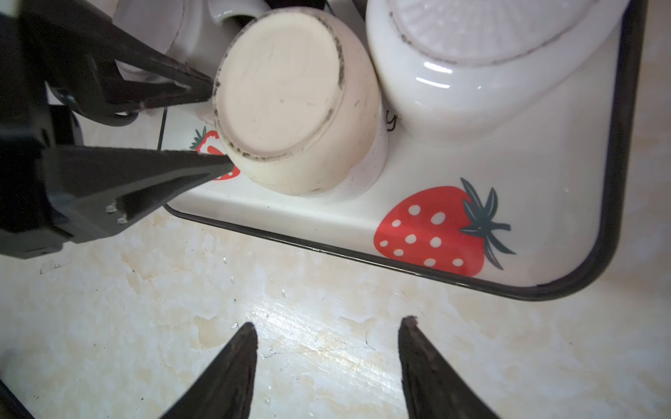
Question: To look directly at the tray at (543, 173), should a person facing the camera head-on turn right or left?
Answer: left

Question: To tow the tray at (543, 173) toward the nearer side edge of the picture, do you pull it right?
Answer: yes

